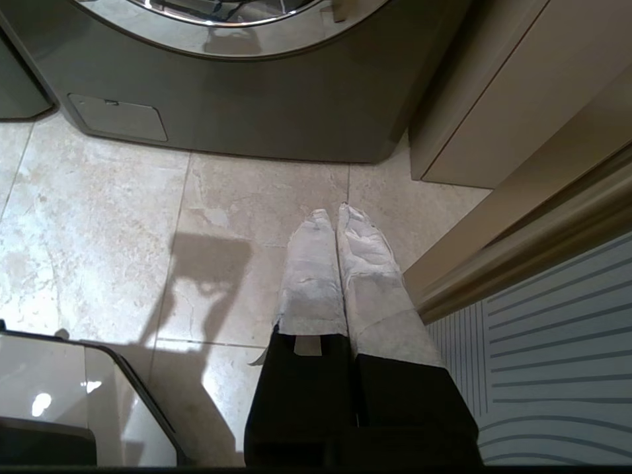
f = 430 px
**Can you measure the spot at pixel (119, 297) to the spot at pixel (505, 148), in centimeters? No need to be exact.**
Straight line: 74 cm.

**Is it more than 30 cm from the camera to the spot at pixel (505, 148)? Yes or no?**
yes

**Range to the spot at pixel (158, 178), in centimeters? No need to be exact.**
Somewhere near 84 cm.

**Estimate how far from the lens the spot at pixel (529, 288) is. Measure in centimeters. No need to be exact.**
I'd say 31 cm.

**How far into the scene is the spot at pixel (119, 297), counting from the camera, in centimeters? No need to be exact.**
Somewhere near 75 cm.

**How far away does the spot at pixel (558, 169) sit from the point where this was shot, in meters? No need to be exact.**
Depth: 0.26 m.

